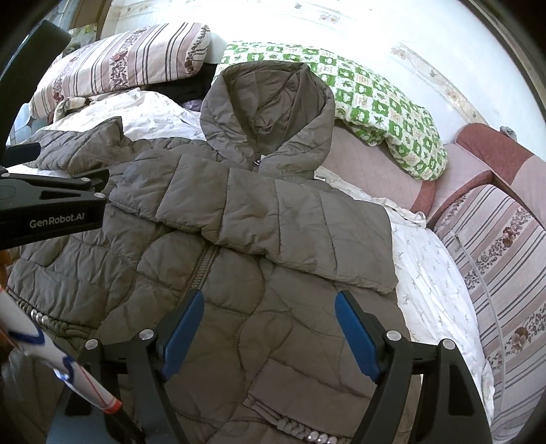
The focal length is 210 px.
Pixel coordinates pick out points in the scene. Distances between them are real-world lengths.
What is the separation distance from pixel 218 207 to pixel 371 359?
21.3 centimetres

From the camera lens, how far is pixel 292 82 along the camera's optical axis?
13.89 inches

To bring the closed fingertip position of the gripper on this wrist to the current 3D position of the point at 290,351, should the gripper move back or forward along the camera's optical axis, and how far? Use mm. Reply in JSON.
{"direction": "forward", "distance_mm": 28}

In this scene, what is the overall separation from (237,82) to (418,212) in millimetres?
630

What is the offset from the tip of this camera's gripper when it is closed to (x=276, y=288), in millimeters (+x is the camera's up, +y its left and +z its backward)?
(-16, -6, -76)

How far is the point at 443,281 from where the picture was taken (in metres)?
0.373

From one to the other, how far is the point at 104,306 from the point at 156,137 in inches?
17.17

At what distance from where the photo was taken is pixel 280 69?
1.103 ft

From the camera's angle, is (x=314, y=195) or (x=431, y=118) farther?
(x=431, y=118)

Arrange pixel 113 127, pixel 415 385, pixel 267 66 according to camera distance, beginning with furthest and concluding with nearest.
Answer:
pixel 267 66 → pixel 113 127 → pixel 415 385

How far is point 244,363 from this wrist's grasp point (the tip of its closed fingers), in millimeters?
66

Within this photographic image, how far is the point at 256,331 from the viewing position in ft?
0.537

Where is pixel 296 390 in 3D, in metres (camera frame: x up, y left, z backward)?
(-0.121, -0.021, -0.130)

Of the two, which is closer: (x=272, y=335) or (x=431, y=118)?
(x=272, y=335)

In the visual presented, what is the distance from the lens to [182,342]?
0.075 m

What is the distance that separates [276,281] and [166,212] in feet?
0.449

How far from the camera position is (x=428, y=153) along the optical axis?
434 mm

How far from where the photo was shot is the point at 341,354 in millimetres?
165

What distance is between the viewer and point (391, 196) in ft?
1.811

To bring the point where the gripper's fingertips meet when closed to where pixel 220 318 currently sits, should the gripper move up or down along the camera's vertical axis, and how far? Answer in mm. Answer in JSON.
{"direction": "down", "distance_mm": 32}

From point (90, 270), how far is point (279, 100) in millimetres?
453

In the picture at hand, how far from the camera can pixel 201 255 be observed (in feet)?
0.677

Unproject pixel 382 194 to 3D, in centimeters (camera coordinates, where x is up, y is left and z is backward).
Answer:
(12.4, -33.9, -55.4)

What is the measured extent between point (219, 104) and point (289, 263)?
350mm

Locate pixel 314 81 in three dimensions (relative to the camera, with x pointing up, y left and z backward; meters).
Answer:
(0.324, -0.094, -0.346)

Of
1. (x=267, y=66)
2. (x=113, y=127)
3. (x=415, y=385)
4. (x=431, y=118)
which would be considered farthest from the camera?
(x=431, y=118)

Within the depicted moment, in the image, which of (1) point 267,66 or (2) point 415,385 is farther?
(1) point 267,66
